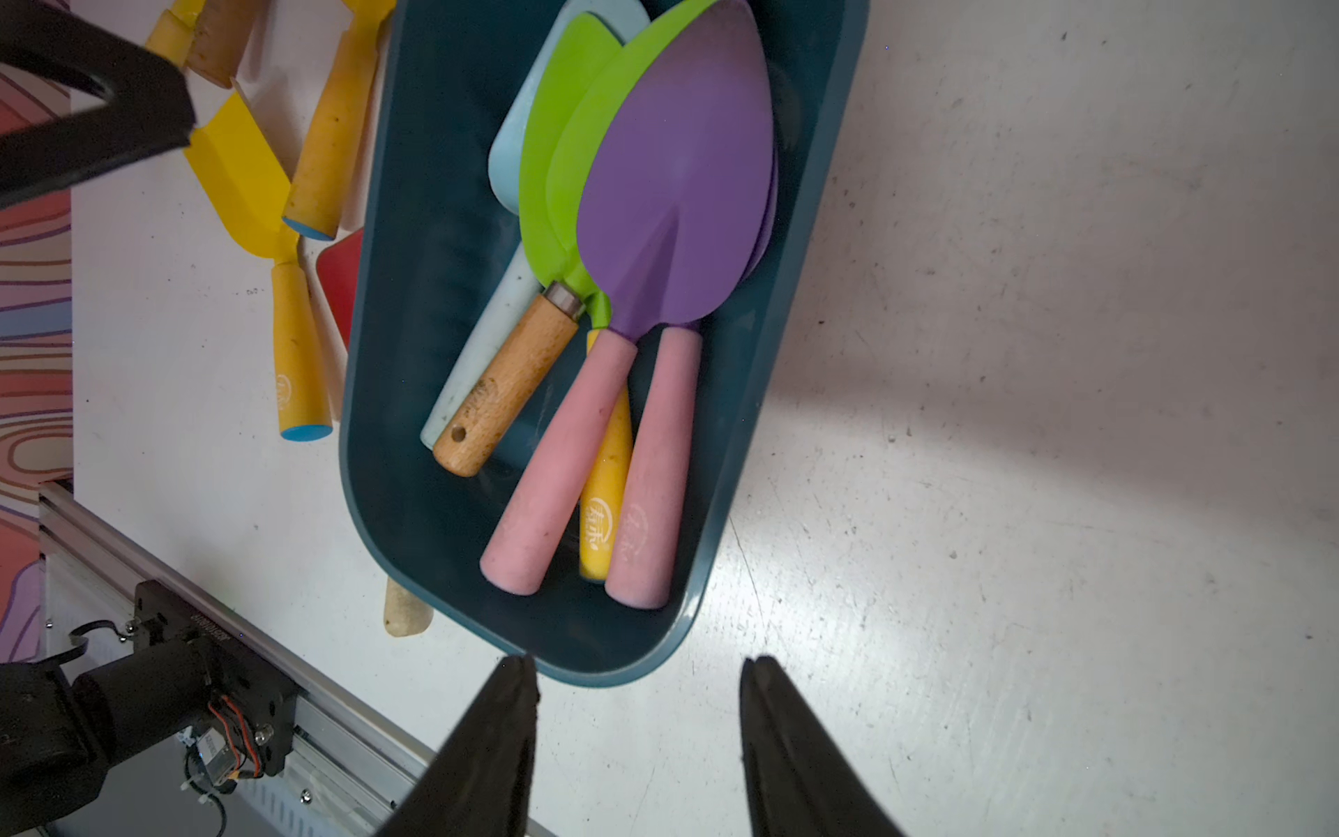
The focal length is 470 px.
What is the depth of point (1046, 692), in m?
0.168
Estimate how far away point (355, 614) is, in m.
0.308
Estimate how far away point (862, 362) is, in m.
0.182
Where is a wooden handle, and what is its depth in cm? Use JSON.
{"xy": [546, 329], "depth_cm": 19.7}
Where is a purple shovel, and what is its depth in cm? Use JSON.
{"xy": [681, 172], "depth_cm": 17.2}
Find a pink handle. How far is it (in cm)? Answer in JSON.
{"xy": [532, 524], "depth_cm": 18.1}
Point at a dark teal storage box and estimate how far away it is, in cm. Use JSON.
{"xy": [439, 242], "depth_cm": 21.0}
